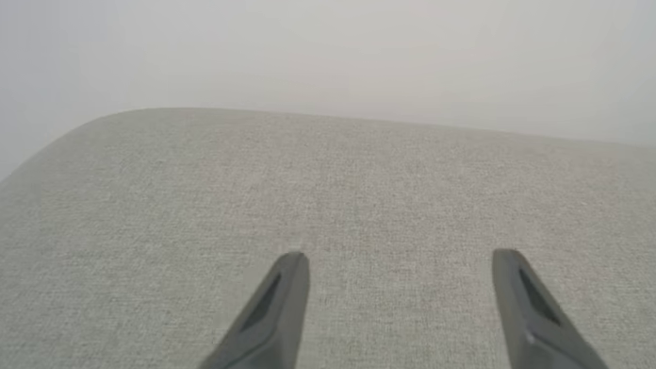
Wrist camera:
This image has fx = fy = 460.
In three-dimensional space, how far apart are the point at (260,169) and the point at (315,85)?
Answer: 13.6 in
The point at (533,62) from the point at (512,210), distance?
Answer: 16.2 in
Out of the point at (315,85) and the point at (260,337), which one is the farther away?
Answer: the point at (315,85)
